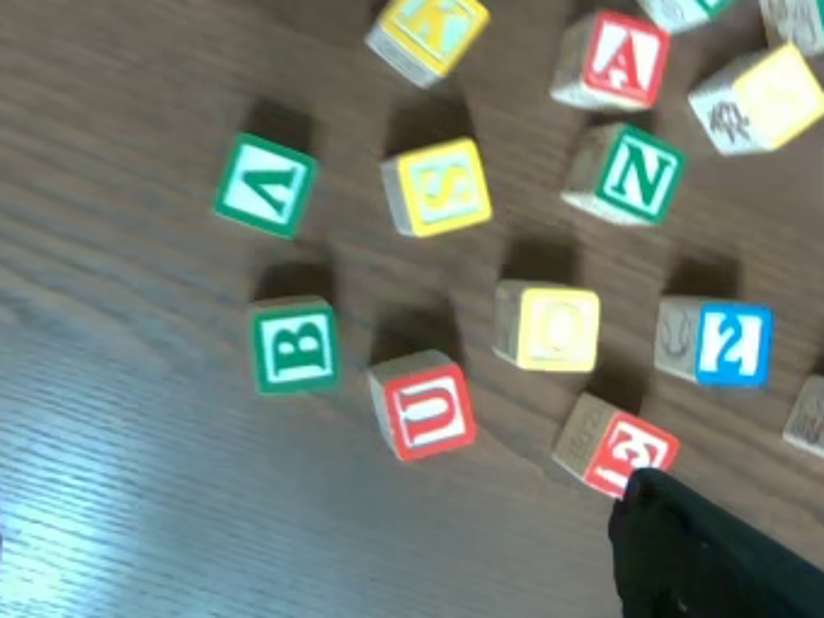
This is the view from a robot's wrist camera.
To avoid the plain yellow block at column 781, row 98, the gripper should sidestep left.
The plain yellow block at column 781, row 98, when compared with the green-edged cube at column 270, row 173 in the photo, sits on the right.
